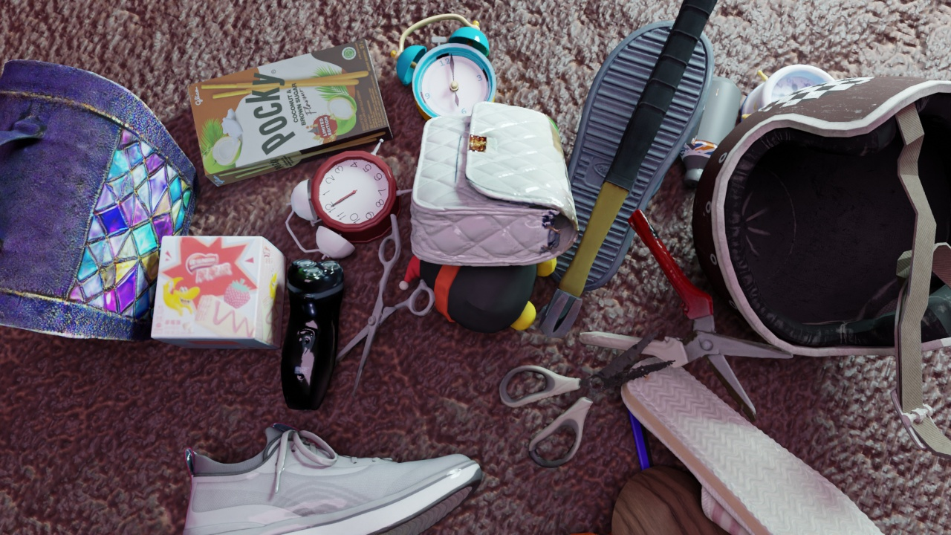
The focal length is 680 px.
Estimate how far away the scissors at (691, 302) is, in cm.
58.4
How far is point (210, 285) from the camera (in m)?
0.592
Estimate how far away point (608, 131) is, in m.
0.617
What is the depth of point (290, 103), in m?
0.680
